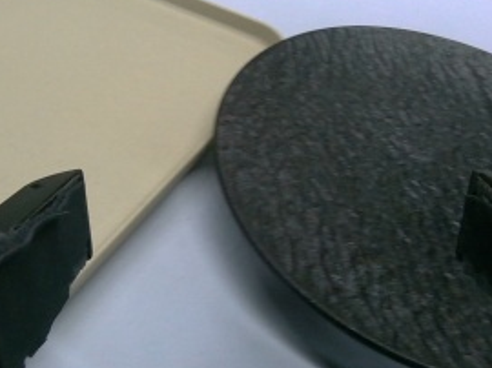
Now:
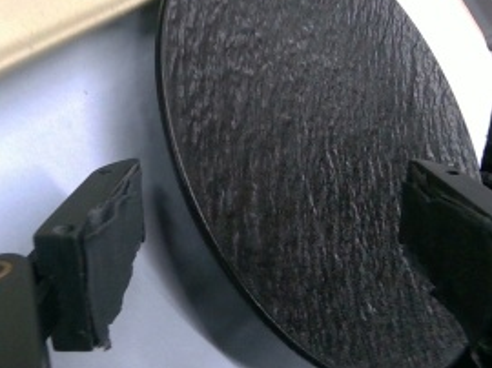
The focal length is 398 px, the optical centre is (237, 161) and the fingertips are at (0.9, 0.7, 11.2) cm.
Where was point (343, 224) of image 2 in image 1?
[449, 244]
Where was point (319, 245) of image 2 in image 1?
[422, 270]
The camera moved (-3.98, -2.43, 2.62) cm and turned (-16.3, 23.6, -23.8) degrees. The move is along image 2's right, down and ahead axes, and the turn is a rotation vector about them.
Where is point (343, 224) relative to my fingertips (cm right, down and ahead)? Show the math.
Match in image 1: (449, 244)
Lens distortion: small
With the camera's turn undone = (449, 244) rotated by (16.3, -23.6, 23.8) degrees = (246, 165)
Shift in x = 246 - 343 = -97 px
Pixels from centre = 246 - 237 = 9 px
Depth = (focal length × move right - pixels from centre × move ahead) / shift = (398 × (-3.98) - 9 × 2.62) / (-97) = (-1584.04 - 23.58) / (-97) = -1607.62 / (-97) = 16.6 cm
Right of the camera = (x - centre x) × depth / focal length = (343 - 237) × 16.6 / 398 = 4.4 cm
Down from the camera = (y - centre y) × depth / focal length = (224 - 161) × 16.6 / 398 = 2.6 cm
From the fingertips = (right, down, depth) - fingertips = (4.4, 2.6, 16.6) - (0.9, 0.7, 11.2) = (3.5, 1.9, 5.4) cm
Between the fingers? no
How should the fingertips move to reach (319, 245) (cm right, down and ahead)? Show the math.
Match in image 1: (422, 270)
Lens distortion: small
With the camera's turn undone = (422, 270) rotated by (16.3, -23.6, 23.8) degrees = (216, 177)
Shift in x = 216 - 319 = -103 px
Pixels from centre = 216 - 237 = -21 px
Depth = (focal length × move right - pixels from centre × move ahead) / shift = (398 × (-3.98) - (-21) × 2.62) / (-103) = (-1584.04 - (-55.02)) / (-103) = -1529.02 / (-103) = 14.8 cm
Right of the camera = (x - centre x) × depth / focal length = (319 - 237) × 14.8 / 398 = 3.0 cm
Down from the camera = (y - centre y) × depth / focal length = (245 - 161) × 14.8 / 398 = 3.1 cm
From the fingertips = (right, down, depth) - fingertips = (3.0, 3.1, 14.8) - (0.9, 0.7, 11.2) = (2.1, 2.4, 3.6) cm
Between the fingers? no
